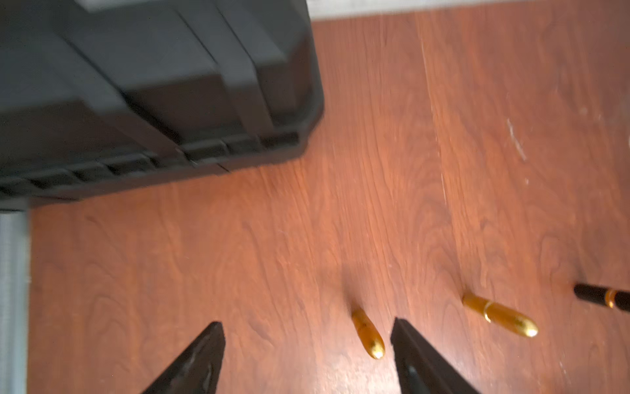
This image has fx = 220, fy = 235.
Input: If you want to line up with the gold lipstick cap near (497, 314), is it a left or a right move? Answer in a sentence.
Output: Horizontally, the gold lipstick cap near (497, 314) is offset from the gripper to the right.
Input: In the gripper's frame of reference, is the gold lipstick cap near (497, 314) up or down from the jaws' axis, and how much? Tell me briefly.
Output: It's 4.0 inches down in the gripper's frame.
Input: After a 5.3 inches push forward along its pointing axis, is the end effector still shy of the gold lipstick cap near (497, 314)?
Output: No
